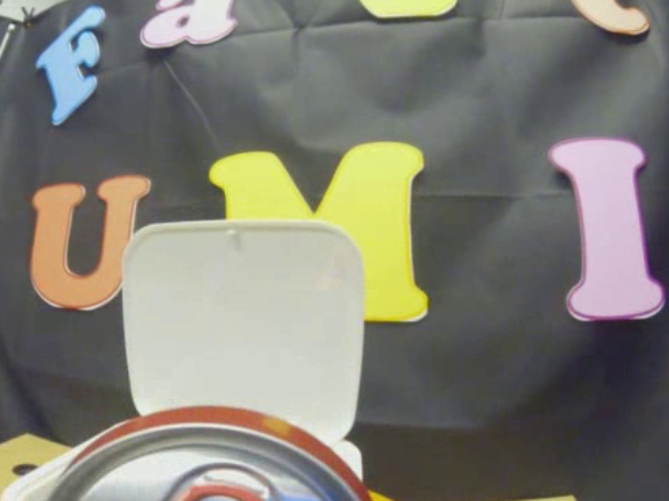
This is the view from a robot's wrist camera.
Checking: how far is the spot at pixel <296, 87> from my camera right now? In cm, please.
73.6 cm.
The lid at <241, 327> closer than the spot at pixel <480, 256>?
Yes.
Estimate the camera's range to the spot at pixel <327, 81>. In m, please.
0.724 m.
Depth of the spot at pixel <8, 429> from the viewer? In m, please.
0.753 m.
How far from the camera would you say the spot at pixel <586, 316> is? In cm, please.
56.2 cm.
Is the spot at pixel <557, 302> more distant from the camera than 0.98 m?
No.
